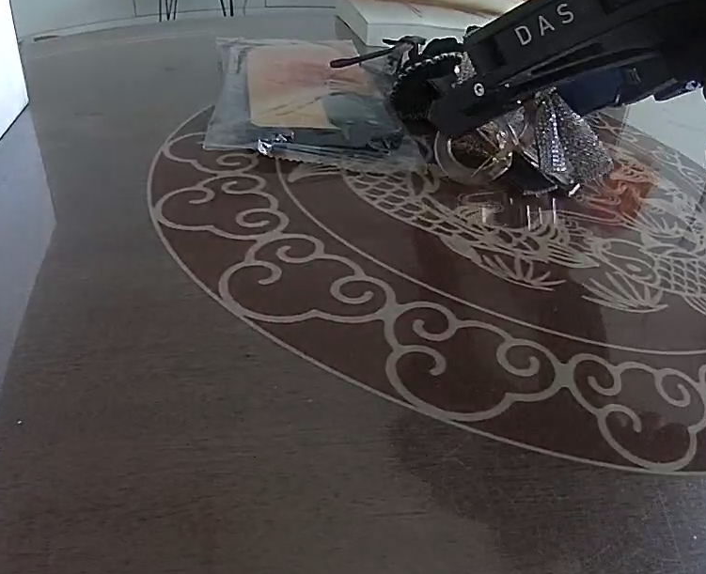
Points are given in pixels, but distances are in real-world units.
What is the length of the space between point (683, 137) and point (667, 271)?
9.68 inches

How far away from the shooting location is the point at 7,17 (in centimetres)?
28.5

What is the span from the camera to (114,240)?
0.202 meters

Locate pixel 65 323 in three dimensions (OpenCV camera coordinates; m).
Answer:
(-0.089, 0.008, 0.165)

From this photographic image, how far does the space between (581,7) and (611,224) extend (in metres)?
0.132

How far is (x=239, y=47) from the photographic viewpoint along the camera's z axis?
1.241ft

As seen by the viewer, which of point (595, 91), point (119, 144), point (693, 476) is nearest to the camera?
point (693, 476)

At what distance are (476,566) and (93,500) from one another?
9.0 cm

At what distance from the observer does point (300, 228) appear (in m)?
0.214

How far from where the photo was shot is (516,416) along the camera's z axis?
0.153 metres

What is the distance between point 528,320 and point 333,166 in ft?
0.382

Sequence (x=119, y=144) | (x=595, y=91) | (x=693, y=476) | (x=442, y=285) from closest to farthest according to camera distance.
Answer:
(x=693, y=476), (x=442, y=285), (x=595, y=91), (x=119, y=144)

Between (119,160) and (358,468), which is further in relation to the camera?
(119,160)

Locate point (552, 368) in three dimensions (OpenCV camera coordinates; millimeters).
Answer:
(61, 22, 171)

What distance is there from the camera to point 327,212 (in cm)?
22.5

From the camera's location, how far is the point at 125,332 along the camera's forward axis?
16.4 cm

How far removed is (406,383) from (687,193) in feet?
0.844

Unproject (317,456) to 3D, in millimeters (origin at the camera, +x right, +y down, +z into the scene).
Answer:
(-8, 41, 135)

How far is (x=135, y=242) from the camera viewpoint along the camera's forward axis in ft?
0.663

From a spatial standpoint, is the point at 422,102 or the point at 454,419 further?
the point at 422,102

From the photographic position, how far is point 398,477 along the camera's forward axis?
0.133 meters

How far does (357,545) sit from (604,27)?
15.0 centimetres

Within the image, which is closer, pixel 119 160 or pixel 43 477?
pixel 43 477
